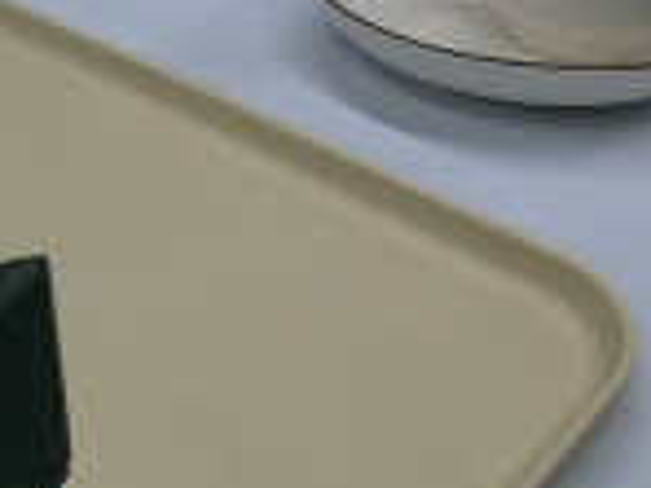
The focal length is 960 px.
From the camera, how far is the surface at (2,81)?
The z-distance from the camera to the surface at (2,81) is 0.340 m.
Is it the case that the surface at (90,477) lies farther from the camera than the surface at (459,217)? Reply YES or NO.
NO
Camera distance of the surface at (28,129)?
The distance from the camera to the surface at (28,129) is 0.313 m.
What's the distance from my viewpoint to the surface at (32,252)?
From the lens, the surface at (32,252) is about 0.263 m away.
which is deeper the surface at (50,244) or the surface at (239,428)
Of the two, the surface at (50,244) and the surface at (239,428), the farther is the surface at (50,244).
Distance, the surface at (239,428) to the surface at (90,477)?
The distance from the surface at (239,428) to the surface at (90,477) is 0.033 m.
